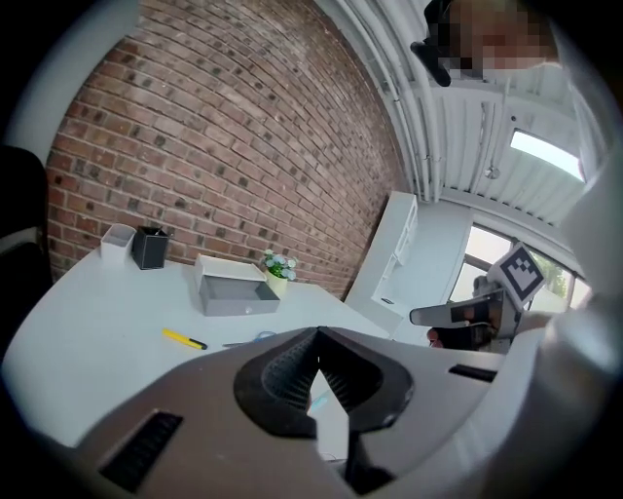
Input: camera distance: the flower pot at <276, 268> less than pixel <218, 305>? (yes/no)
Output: no
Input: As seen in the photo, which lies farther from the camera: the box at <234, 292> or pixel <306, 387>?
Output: the box at <234, 292>
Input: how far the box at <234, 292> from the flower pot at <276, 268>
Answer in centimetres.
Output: approximately 20.9 cm
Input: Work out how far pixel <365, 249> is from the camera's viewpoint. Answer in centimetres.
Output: approximately 157.0 cm
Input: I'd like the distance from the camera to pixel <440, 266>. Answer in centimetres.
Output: approximately 188.5 cm
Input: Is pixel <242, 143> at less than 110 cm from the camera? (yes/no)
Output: yes
